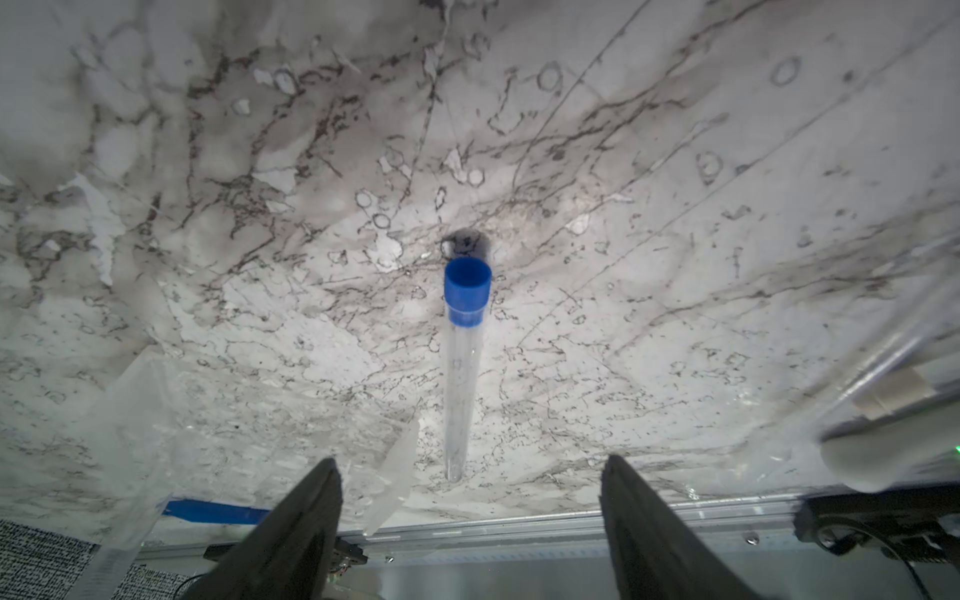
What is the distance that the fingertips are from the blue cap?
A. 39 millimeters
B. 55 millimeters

B

